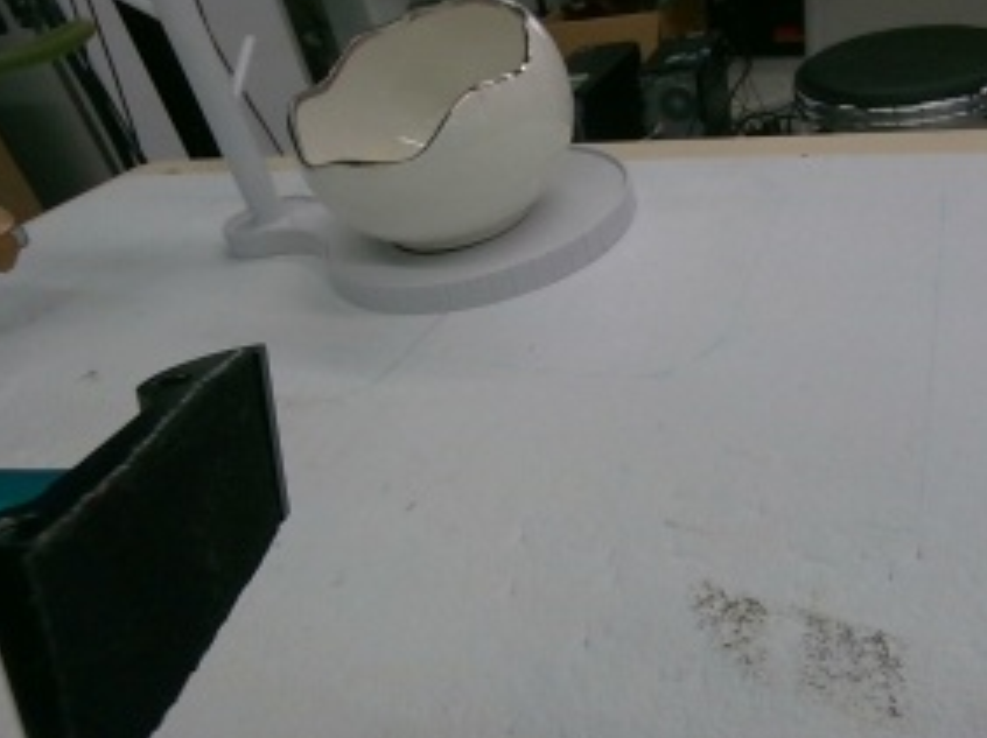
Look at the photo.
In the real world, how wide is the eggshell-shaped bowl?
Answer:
12.3 centimetres.
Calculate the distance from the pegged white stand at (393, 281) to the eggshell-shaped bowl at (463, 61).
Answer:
11.5 centimetres.
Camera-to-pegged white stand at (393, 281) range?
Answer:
35.6 centimetres.
